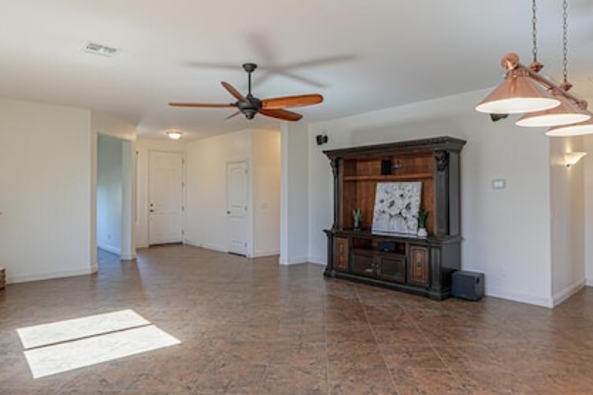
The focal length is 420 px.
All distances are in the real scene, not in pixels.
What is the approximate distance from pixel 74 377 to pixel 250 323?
1697mm

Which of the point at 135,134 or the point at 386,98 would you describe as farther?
the point at 135,134

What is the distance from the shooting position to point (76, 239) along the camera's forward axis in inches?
260

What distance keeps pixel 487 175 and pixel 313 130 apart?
3343mm

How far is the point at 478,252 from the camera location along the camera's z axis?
18.5 ft

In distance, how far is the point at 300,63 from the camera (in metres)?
4.30

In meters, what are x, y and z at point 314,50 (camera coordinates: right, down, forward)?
(0.17, -1.38, 3.93)

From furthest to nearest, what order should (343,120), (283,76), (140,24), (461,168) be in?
(343,120), (461,168), (283,76), (140,24)

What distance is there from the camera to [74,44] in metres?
3.78

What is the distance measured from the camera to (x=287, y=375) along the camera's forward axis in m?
3.10

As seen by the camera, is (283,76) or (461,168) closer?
(283,76)

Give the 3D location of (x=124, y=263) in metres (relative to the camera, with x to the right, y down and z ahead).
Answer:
(-3.19, 1.22, 7.83)

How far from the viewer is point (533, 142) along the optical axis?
5093mm

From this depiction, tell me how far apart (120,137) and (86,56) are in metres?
3.75

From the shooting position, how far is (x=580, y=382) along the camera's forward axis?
9.94 feet

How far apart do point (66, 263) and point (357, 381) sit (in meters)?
5.30

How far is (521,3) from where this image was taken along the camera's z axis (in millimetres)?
3032

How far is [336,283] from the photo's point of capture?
6.25 metres

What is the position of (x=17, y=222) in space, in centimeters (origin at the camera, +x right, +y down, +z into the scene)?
(-402, 35, 605)

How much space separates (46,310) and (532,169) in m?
5.89

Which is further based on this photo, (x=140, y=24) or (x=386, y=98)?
(x=386, y=98)

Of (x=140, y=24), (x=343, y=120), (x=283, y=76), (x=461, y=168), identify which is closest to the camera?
(x=140, y=24)

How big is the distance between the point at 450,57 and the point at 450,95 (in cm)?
169
